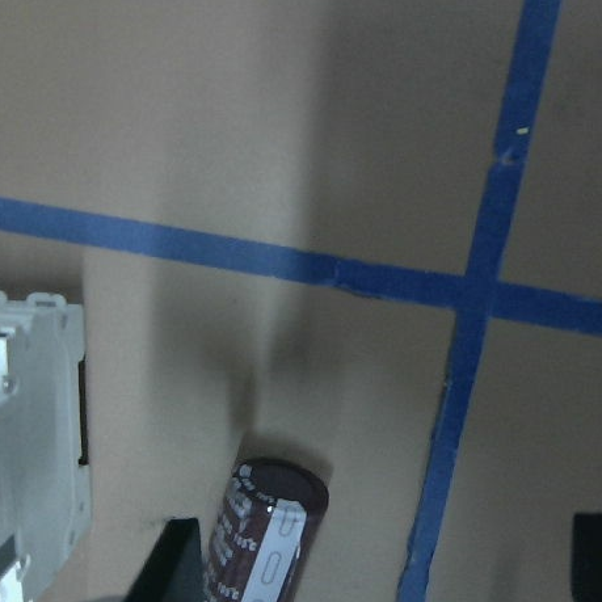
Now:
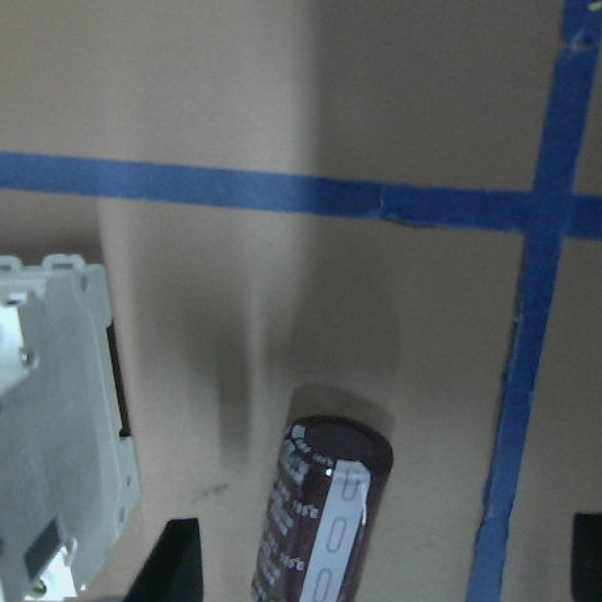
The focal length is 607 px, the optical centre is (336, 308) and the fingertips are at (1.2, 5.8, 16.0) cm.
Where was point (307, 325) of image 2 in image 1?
[261, 375]
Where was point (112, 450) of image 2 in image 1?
[70, 476]
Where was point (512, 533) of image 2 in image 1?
[431, 579]
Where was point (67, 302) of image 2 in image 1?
[48, 337]
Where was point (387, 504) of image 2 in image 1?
[320, 544]
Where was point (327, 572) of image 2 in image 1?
out of view
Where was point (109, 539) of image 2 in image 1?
[58, 560]
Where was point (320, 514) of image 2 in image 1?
[258, 547]
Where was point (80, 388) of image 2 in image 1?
[49, 416]
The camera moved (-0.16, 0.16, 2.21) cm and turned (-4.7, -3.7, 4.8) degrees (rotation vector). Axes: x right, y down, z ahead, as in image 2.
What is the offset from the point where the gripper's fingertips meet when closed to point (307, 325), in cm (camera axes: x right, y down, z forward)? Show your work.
Same point in image 1: (261, 375)
Lens distortion: small
Without the rotation = (261, 375) rotated by (4.7, 3.7, -4.8) degrees = (305, 329)
Disparity in y = 329 - 325 = 4 px, too small to triangulate
Depth: about 16.9 cm
Right of the camera = (x - centre x) * depth / focal length = (307 - 336) * 16.9 / 607 = -0.8 cm
Down from the camera = (y - centre y) * depth / focal length = (325 - 308) * 16.9 / 607 = 0.5 cm
From the fingertips = (right, down, depth) - fingertips = (-0.8, 0.5, 16.9) - (1.2, 5.8, 16.0) = (-2.0, -5.3, 0.9) cm
If I closed now, would that point be between the fingertips? no
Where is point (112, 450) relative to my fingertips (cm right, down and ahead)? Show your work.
Same point in image 1: (70, 476)
Lens distortion: small
Without the rotation = (70, 476) rotated by (4.7, 3.7, -4.8) degrees = (132, 439)
Disparity in x = 132 - 112 = 20 px
Pixels from centre = 132 - 336 = -204 px
Depth = (focal length * move right - pixels from centre * move ahead) / disparity = (607 * (-0.16) - (-204) * 2.21) / 20 = (-97.12 - (-450.84)) / 20 = 353.72 / 20 = 17.7 cm
Right of the camera = (x - centre x) * depth / focal length = (112 - 336) * 17.7 / 607 = -6.5 cm
Down from the camera = (y - centre y) * depth / focal length = (450 - 308) * 17.7 / 607 = 4.1 cm
From the fingertips = (right, down, depth) - fingertips = (-6.5, 4.1, 17.7) - (1.2, 5.8, 16.0) = (-7.7, -1.7, 1.7) cm
If I closed now, would that point be between the fingertips? no
